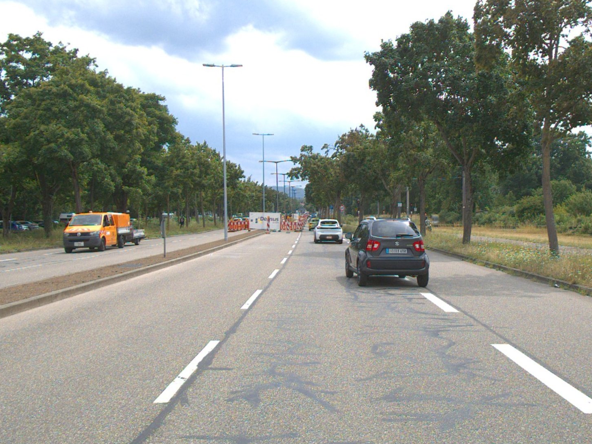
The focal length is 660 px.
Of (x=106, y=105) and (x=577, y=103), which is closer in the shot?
(x=577, y=103)

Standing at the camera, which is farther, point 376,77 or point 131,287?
point 376,77

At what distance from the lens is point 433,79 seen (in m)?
30.1

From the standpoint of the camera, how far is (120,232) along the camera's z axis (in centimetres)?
3714

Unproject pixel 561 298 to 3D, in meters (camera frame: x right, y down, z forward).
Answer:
(5.32, 1.47, 12.95)

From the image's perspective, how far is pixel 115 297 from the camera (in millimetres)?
12965

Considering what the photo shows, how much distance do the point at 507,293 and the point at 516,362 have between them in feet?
23.2

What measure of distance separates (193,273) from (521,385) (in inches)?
518

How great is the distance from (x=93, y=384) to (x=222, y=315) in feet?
14.7

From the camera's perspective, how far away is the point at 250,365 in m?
6.98

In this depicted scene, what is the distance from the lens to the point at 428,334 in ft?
29.1

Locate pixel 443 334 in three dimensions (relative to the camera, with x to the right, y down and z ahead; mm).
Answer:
(1994, 1456, 8852)

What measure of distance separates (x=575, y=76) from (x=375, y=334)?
12171mm

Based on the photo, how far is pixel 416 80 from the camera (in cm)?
3010

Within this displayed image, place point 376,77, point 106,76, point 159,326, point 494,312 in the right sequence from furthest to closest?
1. point 106,76
2. point 376,77
3. point 494,312
4. point 159,326

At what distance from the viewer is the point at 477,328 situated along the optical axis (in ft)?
30.5

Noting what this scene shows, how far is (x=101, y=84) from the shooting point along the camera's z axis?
1866 inches

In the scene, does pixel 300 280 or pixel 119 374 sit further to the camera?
pixel 300 280

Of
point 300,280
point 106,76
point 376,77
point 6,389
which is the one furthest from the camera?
point 106,76

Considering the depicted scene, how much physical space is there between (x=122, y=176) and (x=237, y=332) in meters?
60.7

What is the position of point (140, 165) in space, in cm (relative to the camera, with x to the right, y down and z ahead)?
(-1330, -458, 5757)

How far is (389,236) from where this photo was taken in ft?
48.5

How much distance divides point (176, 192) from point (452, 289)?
5301cm
